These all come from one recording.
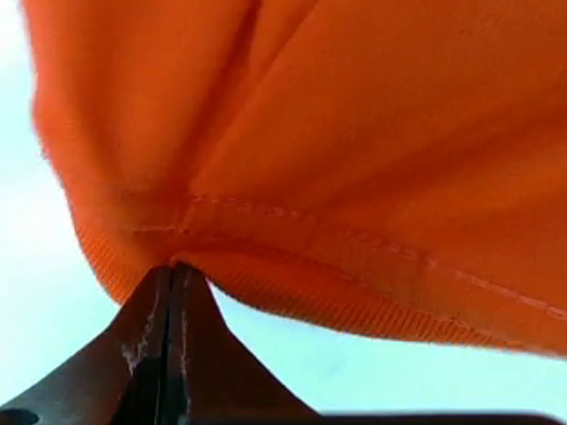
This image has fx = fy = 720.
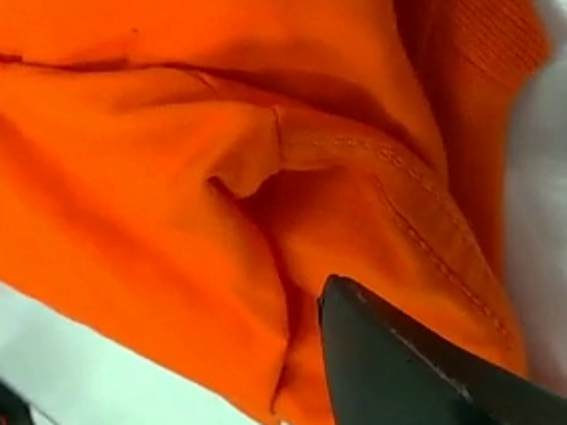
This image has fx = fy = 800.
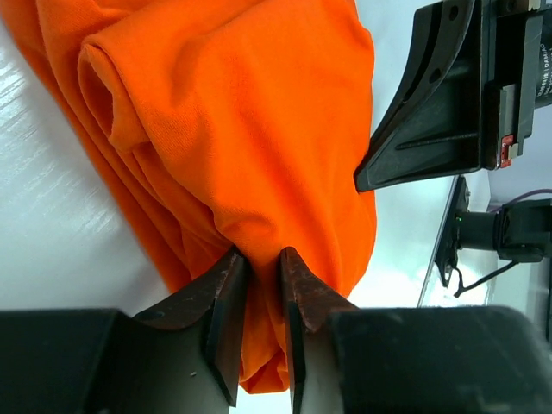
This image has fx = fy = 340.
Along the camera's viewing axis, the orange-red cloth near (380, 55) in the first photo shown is 13.4cm out.
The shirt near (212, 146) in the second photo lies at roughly 18.3cm from the camera.
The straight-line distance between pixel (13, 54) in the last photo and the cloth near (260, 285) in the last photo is 11.8cm.
